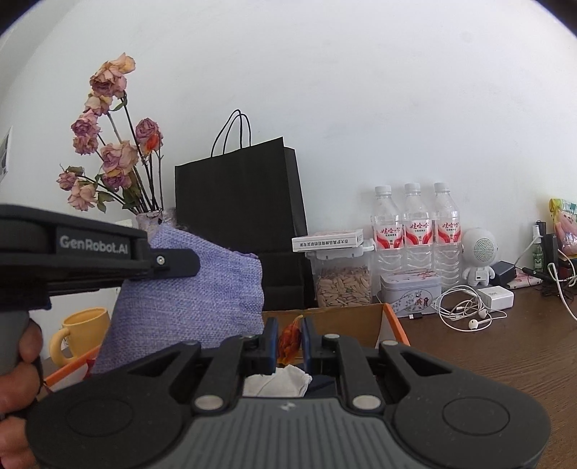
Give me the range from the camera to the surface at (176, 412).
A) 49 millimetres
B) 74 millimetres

A

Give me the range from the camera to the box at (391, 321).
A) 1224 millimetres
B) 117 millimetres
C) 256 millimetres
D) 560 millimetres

C

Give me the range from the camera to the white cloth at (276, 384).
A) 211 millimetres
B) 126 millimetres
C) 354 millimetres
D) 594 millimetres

A

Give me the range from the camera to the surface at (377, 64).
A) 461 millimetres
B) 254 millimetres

A

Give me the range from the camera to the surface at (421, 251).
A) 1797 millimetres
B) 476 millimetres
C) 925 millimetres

B

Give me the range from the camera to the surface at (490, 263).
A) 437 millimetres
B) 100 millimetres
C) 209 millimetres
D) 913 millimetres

A

